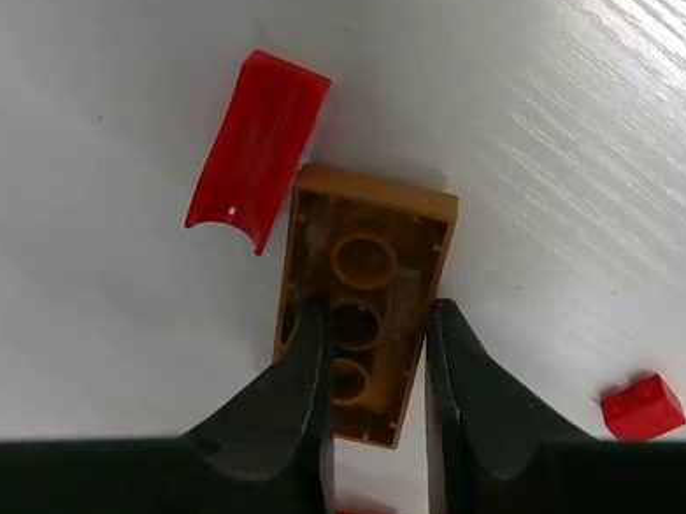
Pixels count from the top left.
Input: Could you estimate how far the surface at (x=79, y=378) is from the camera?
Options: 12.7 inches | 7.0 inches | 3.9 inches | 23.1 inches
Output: 7.0 inches
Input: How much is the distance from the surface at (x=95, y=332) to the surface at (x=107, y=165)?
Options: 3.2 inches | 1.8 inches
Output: 1.8 inches
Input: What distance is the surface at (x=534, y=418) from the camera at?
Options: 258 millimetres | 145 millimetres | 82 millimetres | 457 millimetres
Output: 82 millimetres
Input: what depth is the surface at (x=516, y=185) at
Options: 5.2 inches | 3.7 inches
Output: 5.2 inches
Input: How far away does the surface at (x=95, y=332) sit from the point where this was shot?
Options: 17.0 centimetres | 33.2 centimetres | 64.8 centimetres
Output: 17.0 centimetres
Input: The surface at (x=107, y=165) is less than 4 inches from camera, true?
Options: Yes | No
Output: No
